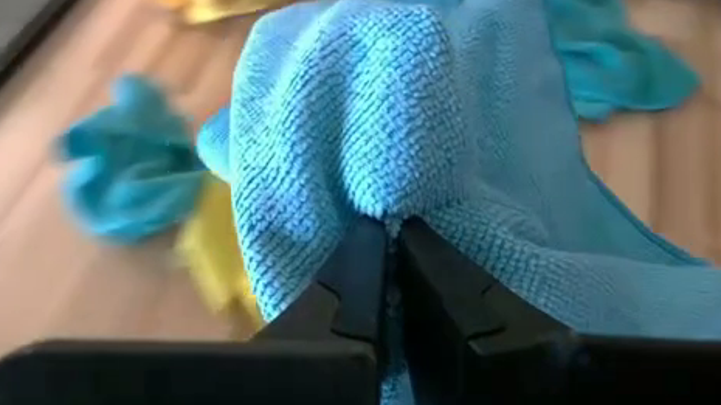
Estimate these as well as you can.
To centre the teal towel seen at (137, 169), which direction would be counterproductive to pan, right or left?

right

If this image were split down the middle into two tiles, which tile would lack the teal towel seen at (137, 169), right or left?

right

